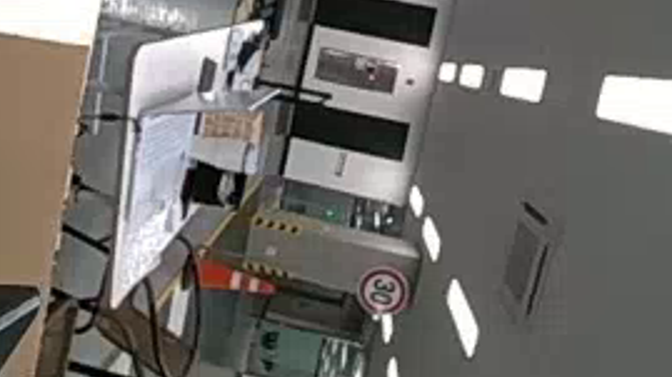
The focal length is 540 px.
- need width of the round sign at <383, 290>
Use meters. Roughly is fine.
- 0.5 m
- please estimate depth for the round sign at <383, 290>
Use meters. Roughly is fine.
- 4.9 m
